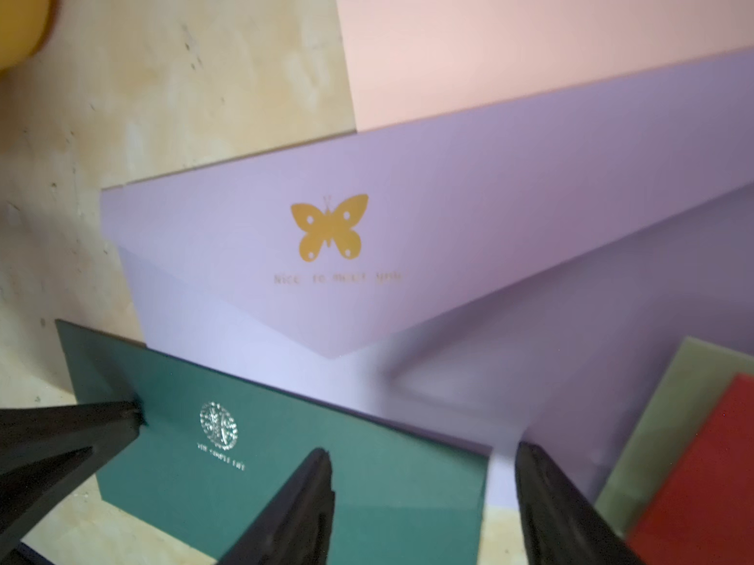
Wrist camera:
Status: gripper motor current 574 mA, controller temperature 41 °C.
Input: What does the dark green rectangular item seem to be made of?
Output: Paper or card
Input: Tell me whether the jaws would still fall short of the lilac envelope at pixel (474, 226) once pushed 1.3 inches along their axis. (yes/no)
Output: No.
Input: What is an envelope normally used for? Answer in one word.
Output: Mailing
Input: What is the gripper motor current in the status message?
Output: 574 mA
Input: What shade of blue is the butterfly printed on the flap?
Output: It's gold, not blue
